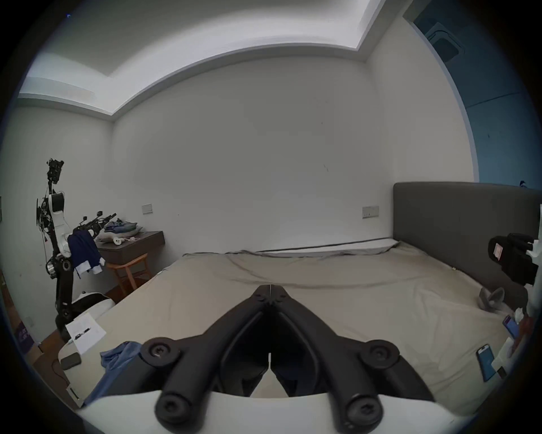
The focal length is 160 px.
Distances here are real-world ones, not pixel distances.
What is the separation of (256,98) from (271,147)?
50.2 centimetres

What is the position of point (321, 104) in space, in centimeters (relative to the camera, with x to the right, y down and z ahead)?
(43.6, -98.2, 113.5)

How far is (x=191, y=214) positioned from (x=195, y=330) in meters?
1.095

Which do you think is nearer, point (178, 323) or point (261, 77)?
point (178, 323)

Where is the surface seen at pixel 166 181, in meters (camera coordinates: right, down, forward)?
(-1.025, -0.352, 1.342)

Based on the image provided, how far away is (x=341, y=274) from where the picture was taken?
2.692 ft

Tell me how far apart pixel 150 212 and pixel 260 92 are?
162.0 centimetres

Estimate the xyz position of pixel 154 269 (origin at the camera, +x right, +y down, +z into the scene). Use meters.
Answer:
(-1.407, 0.625, 1.535)

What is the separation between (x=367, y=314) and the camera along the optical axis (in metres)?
0.483

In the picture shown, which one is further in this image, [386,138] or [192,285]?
[386,138]

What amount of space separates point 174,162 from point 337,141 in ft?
4.919

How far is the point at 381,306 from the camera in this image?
0.501m

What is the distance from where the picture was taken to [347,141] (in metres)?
1.176

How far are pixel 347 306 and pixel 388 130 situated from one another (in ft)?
5.013

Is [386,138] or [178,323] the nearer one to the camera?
[178,323]

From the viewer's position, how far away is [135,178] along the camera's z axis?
1.360 metres

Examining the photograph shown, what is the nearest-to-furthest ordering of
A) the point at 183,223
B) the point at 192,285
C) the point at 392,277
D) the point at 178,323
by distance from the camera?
the point at 178,323, the point at 392,277, the point at 192,285, the point at 183,223

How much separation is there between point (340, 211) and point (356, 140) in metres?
0.649

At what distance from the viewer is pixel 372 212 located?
1.258 metres

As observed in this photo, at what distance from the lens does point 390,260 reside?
2.796 feet

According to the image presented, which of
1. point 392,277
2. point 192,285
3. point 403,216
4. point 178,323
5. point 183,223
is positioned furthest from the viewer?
point 183,223

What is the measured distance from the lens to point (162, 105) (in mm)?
1206

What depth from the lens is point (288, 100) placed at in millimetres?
1149
